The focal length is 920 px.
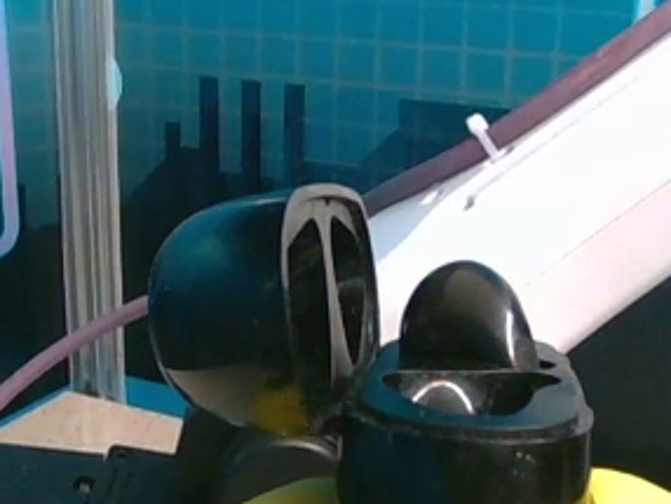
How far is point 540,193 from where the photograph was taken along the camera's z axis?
0.23m

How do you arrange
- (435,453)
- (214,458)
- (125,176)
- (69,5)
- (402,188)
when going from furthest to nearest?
1. (125,176)
2. (69,5)
3. (402,188)
4. (214,458)
5. (435,453)

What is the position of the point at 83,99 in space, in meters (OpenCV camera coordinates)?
(-0.229, -0.141, 0.863)

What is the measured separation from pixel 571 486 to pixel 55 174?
86.3 cm

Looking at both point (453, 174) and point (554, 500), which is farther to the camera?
point (453, 174)

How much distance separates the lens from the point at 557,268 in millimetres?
237

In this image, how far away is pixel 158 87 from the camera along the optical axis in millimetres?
852

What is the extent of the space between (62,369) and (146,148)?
0.770 feet

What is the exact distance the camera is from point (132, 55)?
33.65 inches

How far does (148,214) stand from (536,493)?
0.85 meters

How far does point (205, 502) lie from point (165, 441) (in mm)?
582

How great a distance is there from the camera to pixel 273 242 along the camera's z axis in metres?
0.08

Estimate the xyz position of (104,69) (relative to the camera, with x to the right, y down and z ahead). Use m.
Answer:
(-0.209, -0.169, 0.857)

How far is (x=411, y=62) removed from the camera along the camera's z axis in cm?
73.5

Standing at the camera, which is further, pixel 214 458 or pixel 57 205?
pixel 57 205

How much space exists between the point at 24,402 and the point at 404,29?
496 millimetres

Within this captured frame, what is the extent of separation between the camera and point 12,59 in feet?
2.67

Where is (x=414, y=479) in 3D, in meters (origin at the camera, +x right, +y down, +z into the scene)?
(0.006, 0.016, 0.066)

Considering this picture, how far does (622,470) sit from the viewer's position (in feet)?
2.42

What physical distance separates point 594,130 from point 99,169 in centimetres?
71.2

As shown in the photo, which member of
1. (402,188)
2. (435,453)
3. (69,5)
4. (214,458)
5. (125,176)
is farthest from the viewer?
(125,176)

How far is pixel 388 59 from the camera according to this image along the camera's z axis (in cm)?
74.4

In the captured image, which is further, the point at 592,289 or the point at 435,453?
the point at 592,289
